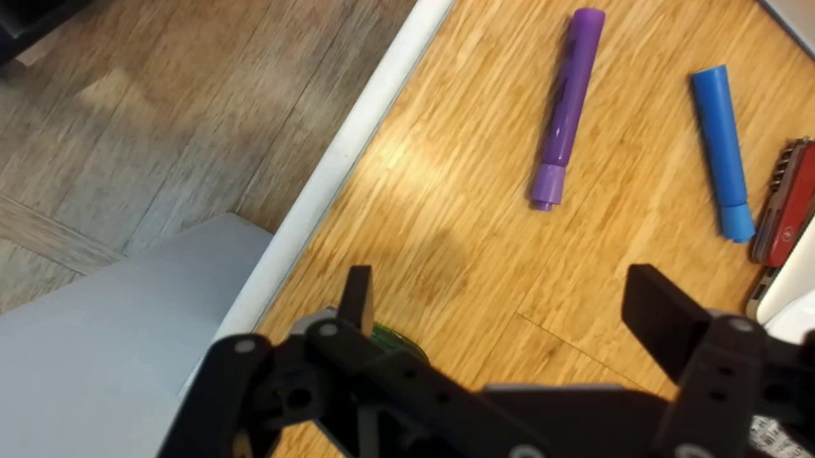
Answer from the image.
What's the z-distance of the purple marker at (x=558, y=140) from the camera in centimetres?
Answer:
28 centimeters
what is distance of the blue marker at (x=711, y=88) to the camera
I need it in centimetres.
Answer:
30 centimeters
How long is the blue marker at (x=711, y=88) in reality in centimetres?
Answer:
12 centimeters
